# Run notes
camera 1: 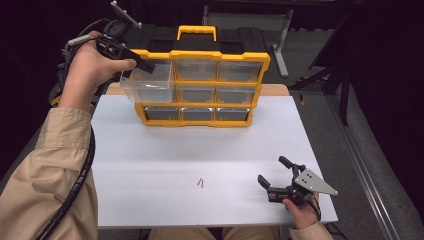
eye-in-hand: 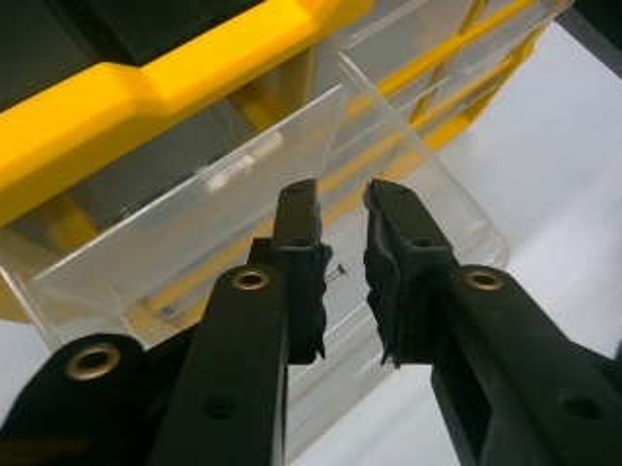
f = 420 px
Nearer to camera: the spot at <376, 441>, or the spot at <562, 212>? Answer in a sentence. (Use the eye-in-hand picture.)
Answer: Of the spot at <376, 441> and the spot at <562, 212>, the camera is closer to the spot at <376, 441>.
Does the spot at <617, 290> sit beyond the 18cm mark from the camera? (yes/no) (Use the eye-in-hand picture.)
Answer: Yes.
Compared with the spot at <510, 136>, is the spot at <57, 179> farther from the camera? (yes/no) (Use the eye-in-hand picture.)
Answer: No.
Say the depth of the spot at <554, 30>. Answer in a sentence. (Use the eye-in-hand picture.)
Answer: Relative to the camera, the spot at <554, 30> sits at a depth of 53.4cm.
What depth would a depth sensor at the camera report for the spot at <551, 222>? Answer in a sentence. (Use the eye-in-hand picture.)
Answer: The range from the camera to the spot at <551, 222> is 45.6cm.
